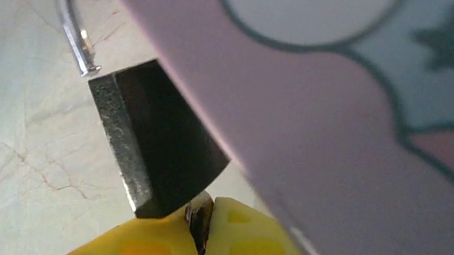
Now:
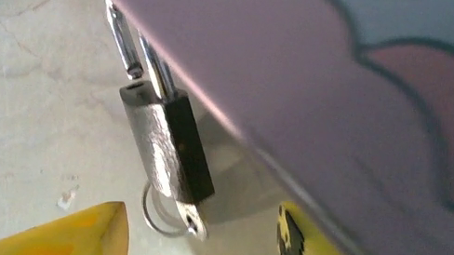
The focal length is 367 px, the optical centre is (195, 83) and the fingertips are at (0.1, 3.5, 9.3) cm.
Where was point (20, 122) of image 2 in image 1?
[103, 144]
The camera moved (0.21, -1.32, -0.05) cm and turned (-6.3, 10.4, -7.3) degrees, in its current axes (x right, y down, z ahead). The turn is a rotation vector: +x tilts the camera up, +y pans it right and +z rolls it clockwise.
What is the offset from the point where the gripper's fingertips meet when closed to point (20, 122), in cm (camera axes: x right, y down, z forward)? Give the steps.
In image 1: (103, 144)
Lens distortion: small
With the camera's turn undone = (103, 144) rotated by (6.3, -10.4, 7.3) degrees = (25, 89)
Disparity in y = 89 - 122 = -33 px
Pixels from centre = 89 - 83 = 6 px
Depth = (focal length * move down - pixels from centre * move ahead) / disparity = (367 * (-1.32) - 6 * (-0.05)) / (-33) = (-484.44 - (-0.3)) / (-33) = -484.14 / (-33) = 14.7 cm
Right of the camera = (x - centre x) * depth / focal length = (20 - 195) * 14.7 / 367 = -7.0 cm
Down from the camera = (y - centre y) * depth / focal length = (122 - 83) * 14.7 / 367 = 1.6 cm
From the fingertips = (right, down, depth) - fingertips = (-7.0, 1.6, 14.7) - (0.1, 3.5, 9.3) = (-7.1, -1.9, 5.4) cm
Would closing now pinch that exact spot? no
